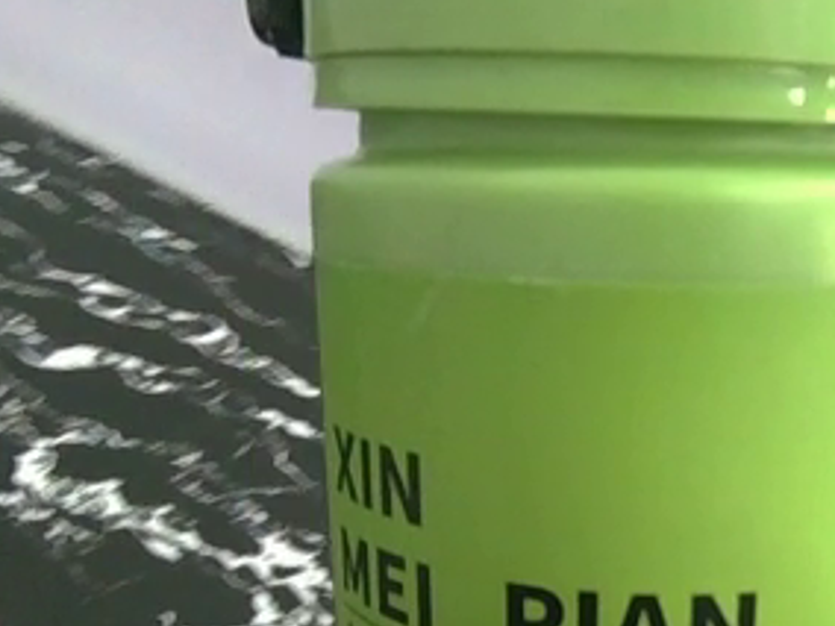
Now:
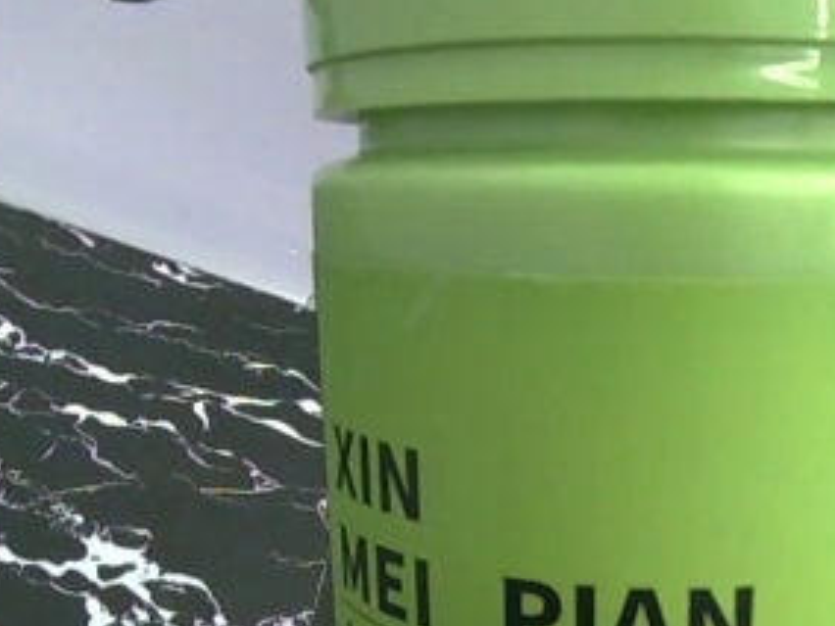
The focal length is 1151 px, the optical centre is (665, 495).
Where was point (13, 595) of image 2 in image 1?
[190, 581]
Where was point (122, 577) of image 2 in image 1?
[290, 578]
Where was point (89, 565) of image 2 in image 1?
[263, 563]
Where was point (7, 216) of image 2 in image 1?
[233, 231]
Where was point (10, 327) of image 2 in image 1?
[224, 332]
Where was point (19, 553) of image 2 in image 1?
[203, 542]
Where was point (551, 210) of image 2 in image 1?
moved
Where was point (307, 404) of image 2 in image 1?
hidden
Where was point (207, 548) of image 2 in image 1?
hidden
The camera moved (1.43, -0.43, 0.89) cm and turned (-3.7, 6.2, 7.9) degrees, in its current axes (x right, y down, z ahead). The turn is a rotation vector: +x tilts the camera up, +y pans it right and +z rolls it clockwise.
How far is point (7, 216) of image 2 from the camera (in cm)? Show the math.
In image 1: (233, 231)
Lens distortion: too large to triangulate
Depth by eye ≈ 65.0 cm
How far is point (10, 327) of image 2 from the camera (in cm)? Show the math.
In image 1: (224, 332)
Lens distortion: too large to triangulate
Depth by eye ≈ 58.9 cm
